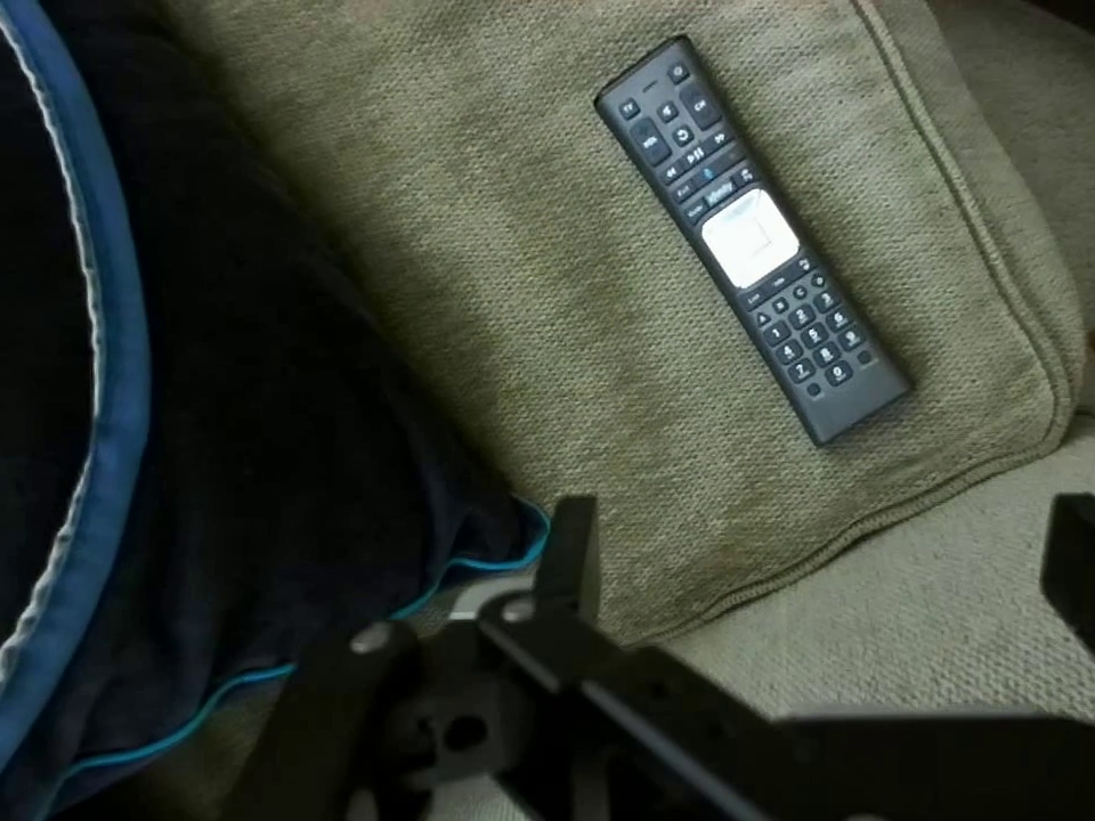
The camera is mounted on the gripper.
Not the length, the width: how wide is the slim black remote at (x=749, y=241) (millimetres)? That'd be about 43 millimetres.
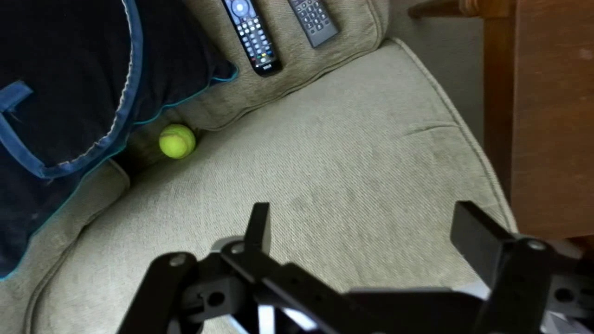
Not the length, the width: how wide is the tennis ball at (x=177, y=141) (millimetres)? That'd be about 67 millimetres.
